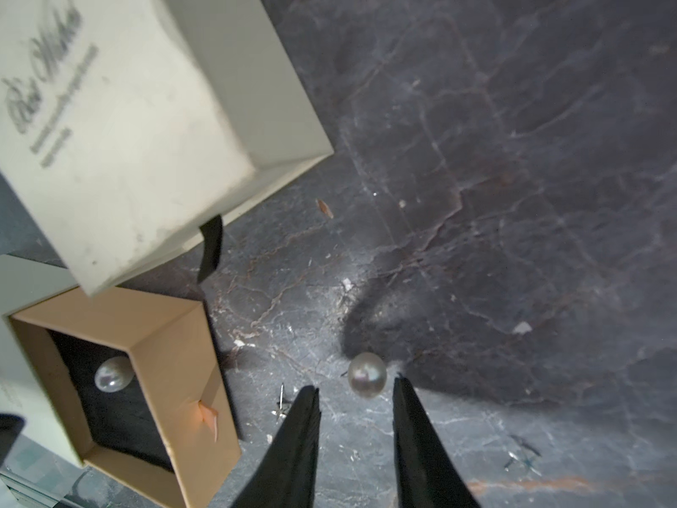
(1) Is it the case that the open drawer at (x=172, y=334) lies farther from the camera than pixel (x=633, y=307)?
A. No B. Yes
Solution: B
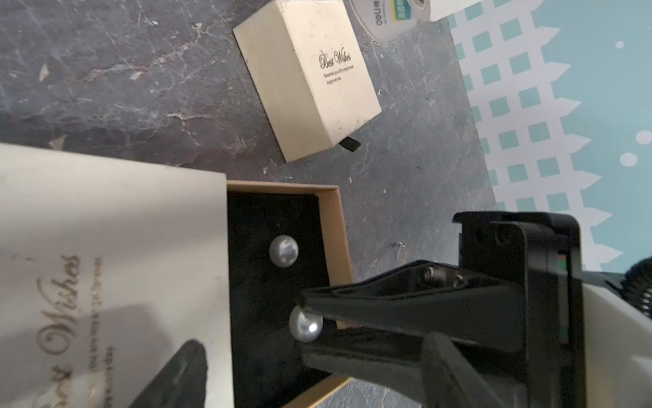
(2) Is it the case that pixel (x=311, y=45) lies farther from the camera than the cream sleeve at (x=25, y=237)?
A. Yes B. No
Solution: A
